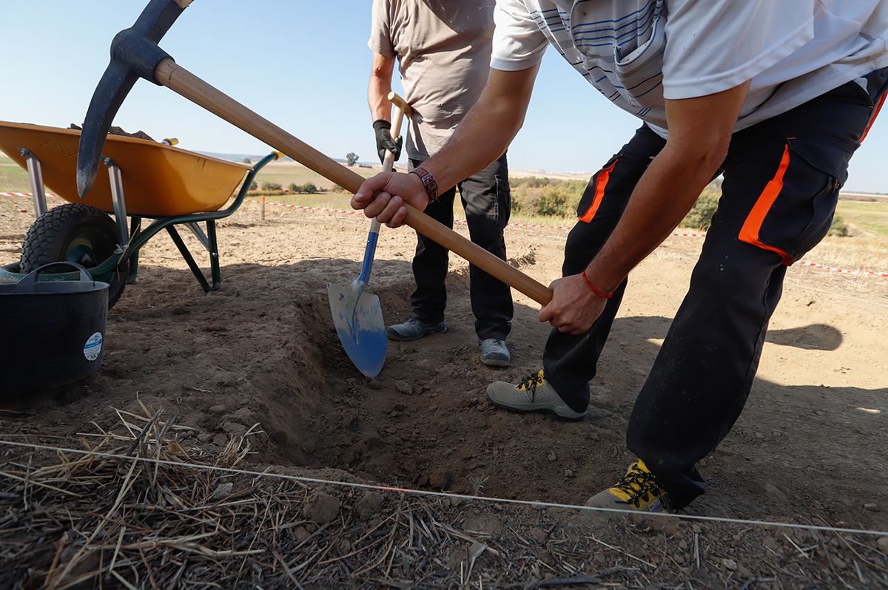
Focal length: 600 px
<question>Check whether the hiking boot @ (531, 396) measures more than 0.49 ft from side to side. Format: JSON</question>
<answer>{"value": false}</answer>
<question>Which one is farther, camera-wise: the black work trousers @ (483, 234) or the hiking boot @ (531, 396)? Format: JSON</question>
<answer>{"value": "black work trousers"}</answer>
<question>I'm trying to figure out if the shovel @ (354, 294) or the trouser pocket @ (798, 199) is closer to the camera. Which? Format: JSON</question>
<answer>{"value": "trouser pocket"}</answer>
